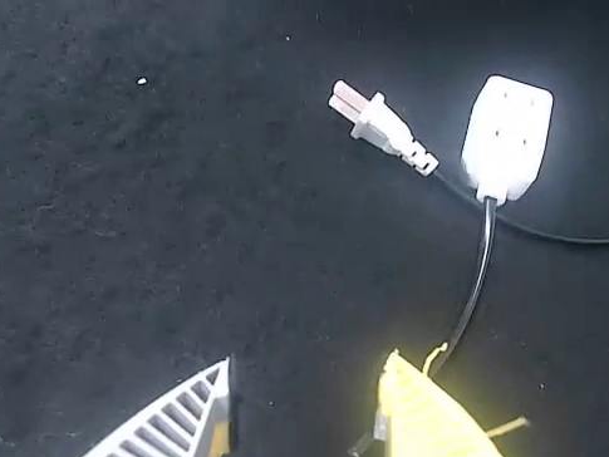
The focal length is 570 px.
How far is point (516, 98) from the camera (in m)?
0.256
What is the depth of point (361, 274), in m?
0.232
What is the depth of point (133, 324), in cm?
21.1
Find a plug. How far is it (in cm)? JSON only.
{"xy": [378, 122], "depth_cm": 25.0}
